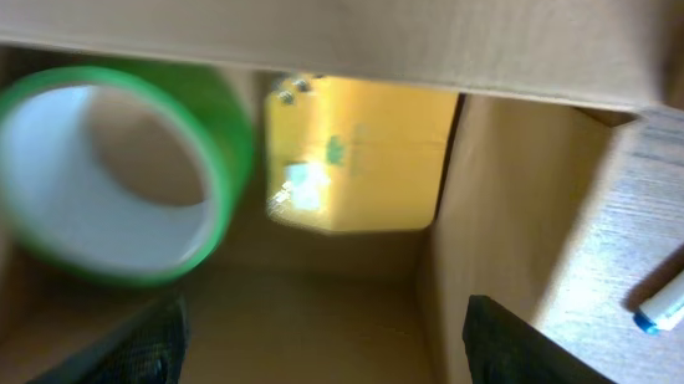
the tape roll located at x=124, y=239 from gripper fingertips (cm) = 12
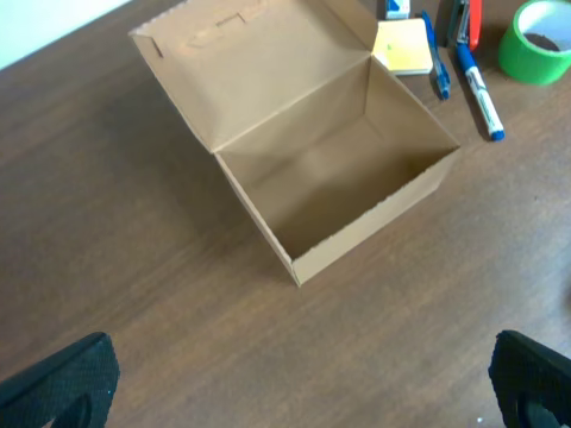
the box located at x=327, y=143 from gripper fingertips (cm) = 40
